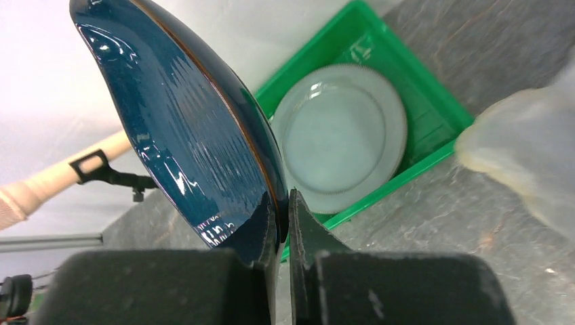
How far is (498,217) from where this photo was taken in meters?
0.32

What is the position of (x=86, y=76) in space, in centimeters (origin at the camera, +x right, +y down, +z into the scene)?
(-26.1, -11.3, 38.0)

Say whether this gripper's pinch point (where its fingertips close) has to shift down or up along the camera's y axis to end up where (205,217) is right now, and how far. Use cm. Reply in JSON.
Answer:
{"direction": "down", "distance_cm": 1.9}

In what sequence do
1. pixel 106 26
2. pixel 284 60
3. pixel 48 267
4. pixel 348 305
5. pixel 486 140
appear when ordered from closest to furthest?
pixel 348 305 < pixel 106 26 < pixel 486 140 < pixel 284 60 < pixel 48 267

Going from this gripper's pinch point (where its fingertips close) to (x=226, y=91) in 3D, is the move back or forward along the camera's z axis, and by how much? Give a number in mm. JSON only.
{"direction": "back", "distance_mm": 42}

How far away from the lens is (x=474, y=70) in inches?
13.94

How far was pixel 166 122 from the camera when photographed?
0.17 meters

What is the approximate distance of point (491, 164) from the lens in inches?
7.79

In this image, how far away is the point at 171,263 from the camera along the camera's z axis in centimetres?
3.3

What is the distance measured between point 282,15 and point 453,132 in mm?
264

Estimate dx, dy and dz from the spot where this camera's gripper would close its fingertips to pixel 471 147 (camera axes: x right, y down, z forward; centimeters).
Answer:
(14.2, -2.9, 7.2)

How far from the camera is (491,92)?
1.119 ft

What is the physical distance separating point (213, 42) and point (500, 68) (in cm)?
35.6

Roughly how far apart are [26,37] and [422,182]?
1.585 ft

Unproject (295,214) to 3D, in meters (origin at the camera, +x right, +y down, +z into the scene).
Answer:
(0.004, 0.019, 0.107)

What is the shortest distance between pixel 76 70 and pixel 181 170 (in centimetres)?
29.3

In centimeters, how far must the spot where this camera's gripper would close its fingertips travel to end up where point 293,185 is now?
30.9

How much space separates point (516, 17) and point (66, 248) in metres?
1.04

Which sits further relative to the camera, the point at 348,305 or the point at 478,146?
the point at 478,146

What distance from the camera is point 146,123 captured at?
0.18 meters

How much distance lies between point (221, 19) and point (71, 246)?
763 millimetres

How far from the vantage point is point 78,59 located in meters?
0.35

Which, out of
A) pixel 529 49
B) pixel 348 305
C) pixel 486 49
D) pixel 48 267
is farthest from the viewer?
pixel 48 267

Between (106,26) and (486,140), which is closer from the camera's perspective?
(106,26)

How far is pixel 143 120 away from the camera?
183 millimetres

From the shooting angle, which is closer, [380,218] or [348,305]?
[348,305]

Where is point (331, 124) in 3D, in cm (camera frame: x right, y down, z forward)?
(6.8, -5.7, 43.6)
